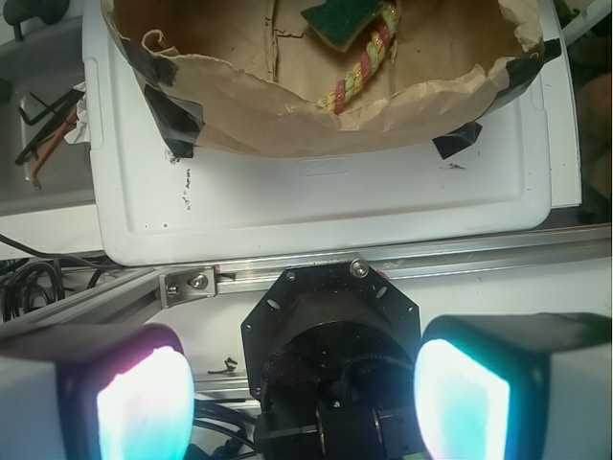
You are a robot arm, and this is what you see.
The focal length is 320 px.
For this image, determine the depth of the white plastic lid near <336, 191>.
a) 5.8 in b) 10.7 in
b)
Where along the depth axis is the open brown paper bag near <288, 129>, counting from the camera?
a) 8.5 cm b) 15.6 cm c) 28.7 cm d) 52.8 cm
b)
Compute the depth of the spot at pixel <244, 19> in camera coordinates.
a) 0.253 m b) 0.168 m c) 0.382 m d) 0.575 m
a)
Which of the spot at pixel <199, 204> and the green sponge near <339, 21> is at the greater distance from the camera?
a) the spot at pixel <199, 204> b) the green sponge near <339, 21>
a)
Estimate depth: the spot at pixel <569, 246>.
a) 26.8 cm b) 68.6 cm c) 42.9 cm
a)
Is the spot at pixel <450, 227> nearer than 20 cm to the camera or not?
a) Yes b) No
b)
